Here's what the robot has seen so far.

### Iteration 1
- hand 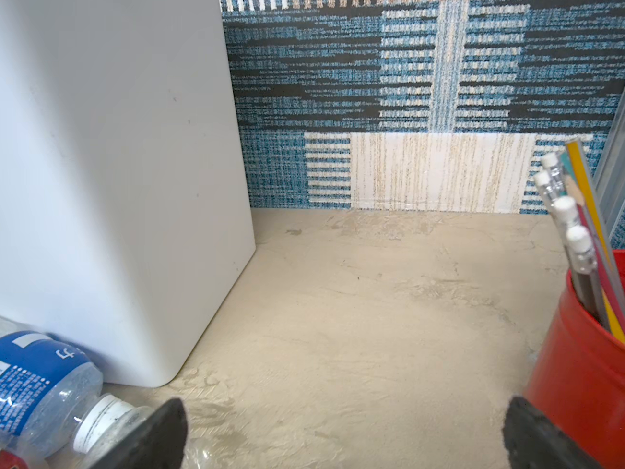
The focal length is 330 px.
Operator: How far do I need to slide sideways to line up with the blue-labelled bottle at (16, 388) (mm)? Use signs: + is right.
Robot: -187

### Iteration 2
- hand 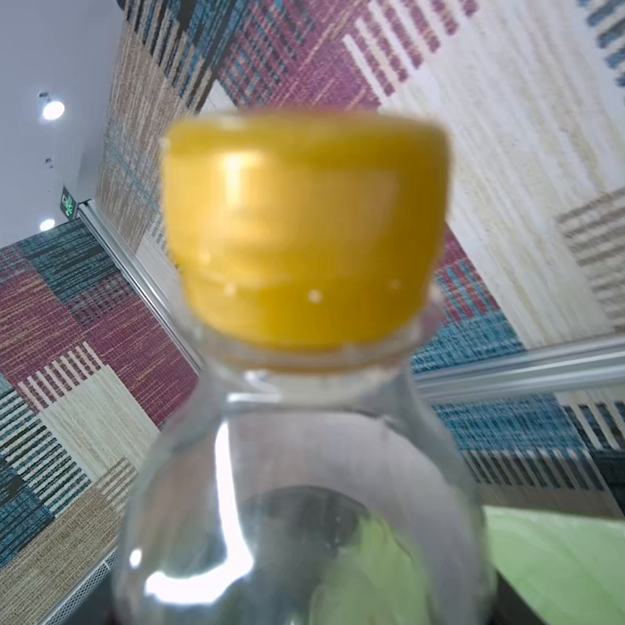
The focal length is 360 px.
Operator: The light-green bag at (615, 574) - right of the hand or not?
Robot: Yes
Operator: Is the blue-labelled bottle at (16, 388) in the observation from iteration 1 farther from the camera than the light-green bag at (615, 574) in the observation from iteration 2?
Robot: No

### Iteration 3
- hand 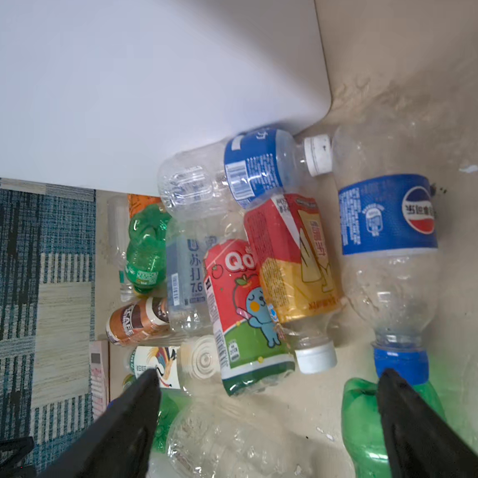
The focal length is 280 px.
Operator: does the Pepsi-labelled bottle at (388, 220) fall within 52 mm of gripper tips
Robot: No

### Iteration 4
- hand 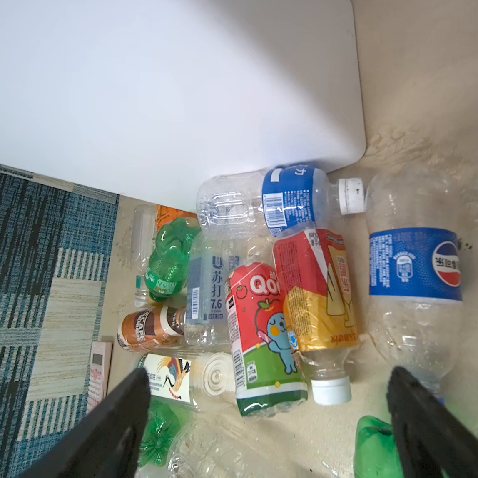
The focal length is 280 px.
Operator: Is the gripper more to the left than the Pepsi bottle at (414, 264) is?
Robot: Yes
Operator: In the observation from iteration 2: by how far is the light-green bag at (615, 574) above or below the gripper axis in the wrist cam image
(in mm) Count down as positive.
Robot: 207
